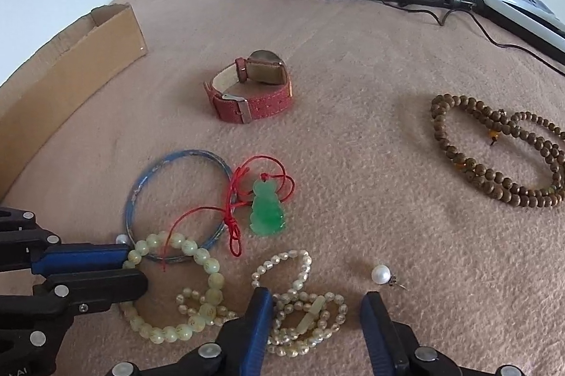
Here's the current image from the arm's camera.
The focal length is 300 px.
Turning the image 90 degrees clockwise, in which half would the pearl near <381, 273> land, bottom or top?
bottom

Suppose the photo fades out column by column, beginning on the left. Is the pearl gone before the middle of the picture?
no

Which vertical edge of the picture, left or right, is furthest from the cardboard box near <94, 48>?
right

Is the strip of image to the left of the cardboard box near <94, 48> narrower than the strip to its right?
yes

